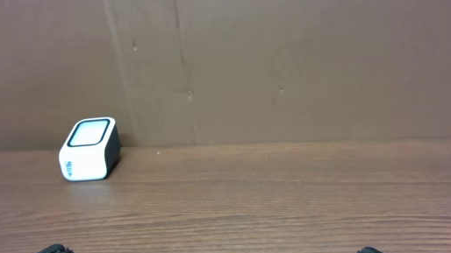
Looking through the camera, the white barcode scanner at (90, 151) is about 53.1 cm away.
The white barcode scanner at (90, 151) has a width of 11.2 cm.
